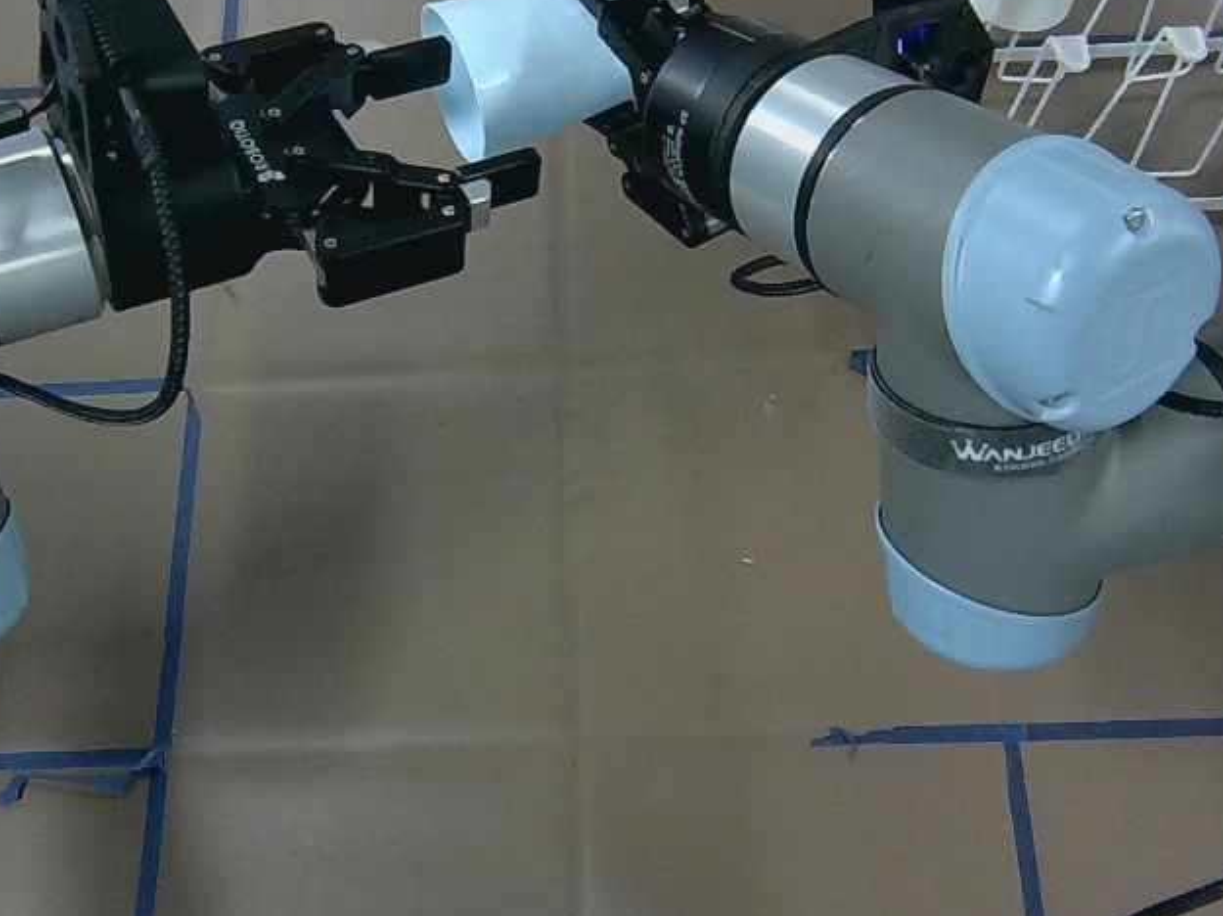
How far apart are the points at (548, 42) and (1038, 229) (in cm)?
27.0
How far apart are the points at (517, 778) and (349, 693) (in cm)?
11.0
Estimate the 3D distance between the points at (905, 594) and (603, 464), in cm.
38.0
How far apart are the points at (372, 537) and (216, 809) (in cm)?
18.1
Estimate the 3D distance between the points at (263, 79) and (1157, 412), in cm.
37.6
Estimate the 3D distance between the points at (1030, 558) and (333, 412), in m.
0.521
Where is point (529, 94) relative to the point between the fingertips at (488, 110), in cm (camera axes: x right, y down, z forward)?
1.7, -0.8, 0.7
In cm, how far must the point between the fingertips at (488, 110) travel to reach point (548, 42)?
4.0
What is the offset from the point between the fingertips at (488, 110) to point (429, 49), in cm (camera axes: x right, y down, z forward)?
-2.7, -3.1, 2.0
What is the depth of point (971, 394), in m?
0.416
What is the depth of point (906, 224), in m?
0.412
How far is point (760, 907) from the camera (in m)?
0.745
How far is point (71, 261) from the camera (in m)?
0.489
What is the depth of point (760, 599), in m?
0.819
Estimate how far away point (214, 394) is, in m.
0.894
